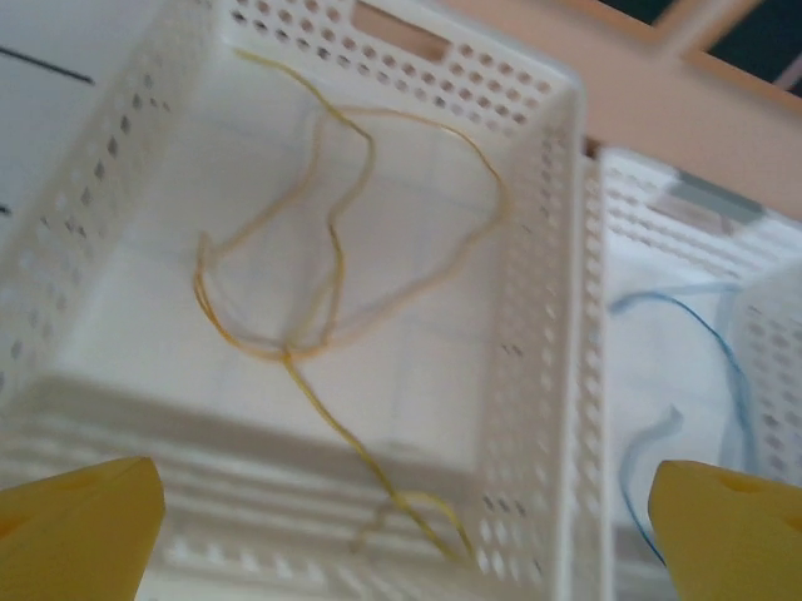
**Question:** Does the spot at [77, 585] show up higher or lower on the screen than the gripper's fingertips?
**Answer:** In the image, the spot at [77, 585] appears lower than the gripper's fingertips.

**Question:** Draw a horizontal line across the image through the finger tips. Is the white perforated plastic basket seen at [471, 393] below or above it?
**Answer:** The white perforated plastic basket seen at [471, 393] appears above the finger tips in the image.

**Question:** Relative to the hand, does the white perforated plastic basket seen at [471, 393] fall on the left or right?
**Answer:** Should be right.

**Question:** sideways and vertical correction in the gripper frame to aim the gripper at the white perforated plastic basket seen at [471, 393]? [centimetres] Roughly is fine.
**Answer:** Shift 4 cm to the right and 12 cm down.

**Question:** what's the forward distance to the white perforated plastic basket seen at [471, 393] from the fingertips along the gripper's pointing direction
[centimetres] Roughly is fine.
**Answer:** Close to 18 cm.

